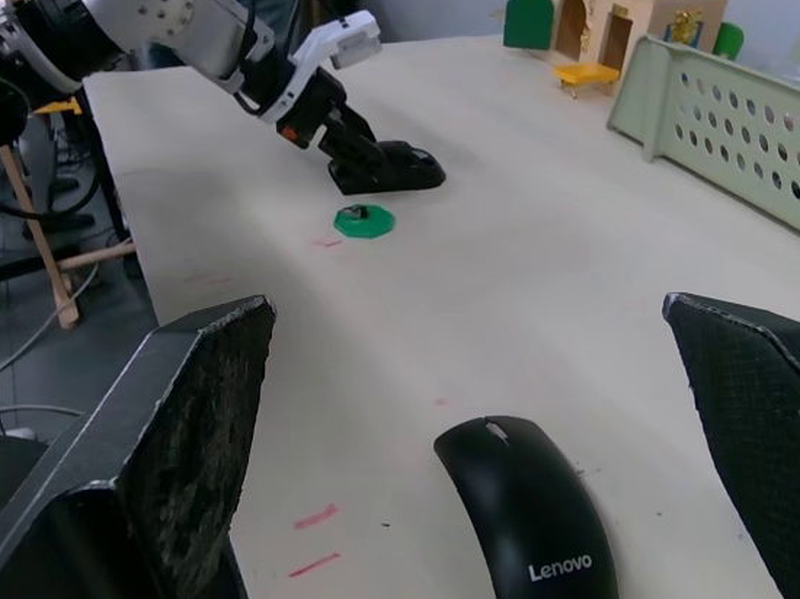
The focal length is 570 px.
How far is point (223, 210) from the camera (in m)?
0.465
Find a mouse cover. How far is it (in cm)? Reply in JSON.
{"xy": [531, 534], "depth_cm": 22.5}
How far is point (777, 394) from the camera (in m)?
0.071
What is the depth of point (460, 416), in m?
0.300
